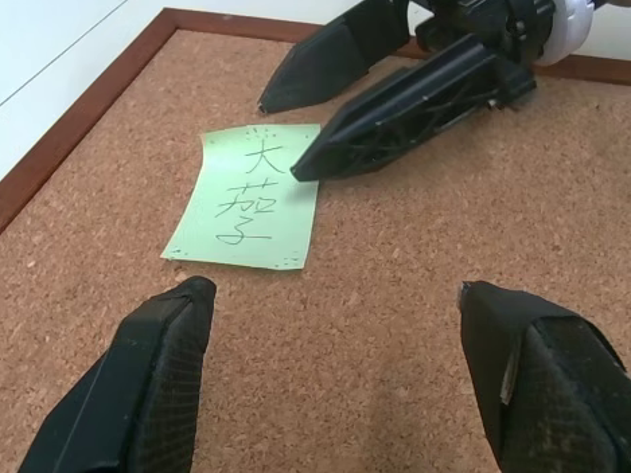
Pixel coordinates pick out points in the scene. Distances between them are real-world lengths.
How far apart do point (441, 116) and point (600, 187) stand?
71 mm

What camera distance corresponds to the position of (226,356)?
16.2 centimetres

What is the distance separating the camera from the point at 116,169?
0.724 feet

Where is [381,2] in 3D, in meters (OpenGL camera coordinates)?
(0.028, 0.100, -0.229)

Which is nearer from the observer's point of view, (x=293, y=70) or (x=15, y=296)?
(x=15, y=296)

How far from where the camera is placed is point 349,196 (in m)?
0.206

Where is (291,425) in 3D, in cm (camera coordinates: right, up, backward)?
(-0.7, -5.3, -14.7)

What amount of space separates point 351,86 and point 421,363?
145mm

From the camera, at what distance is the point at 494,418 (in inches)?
3.49

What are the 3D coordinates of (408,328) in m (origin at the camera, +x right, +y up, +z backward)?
(0.029, -0.029, -0.167)

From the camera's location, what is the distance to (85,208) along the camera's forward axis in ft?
0.675

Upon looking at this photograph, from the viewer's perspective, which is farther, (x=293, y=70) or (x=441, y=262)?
(x=293, y=70)

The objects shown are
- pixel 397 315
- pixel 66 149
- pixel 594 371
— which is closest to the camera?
pixel 594 371

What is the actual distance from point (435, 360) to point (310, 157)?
0.083 m

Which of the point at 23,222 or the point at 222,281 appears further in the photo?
the point at 23,222

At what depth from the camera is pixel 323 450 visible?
142 mm

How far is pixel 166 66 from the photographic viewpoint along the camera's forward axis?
0.273 metres

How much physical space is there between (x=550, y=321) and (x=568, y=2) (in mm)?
144

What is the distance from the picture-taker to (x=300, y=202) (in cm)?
20.4

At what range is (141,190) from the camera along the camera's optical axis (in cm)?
21.2

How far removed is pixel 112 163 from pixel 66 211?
31 mm

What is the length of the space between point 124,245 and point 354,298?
87mm

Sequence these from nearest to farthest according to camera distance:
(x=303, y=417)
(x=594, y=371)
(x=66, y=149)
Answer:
(x=594, y=371) → (x=303, y=417) → (x=66, y=149)
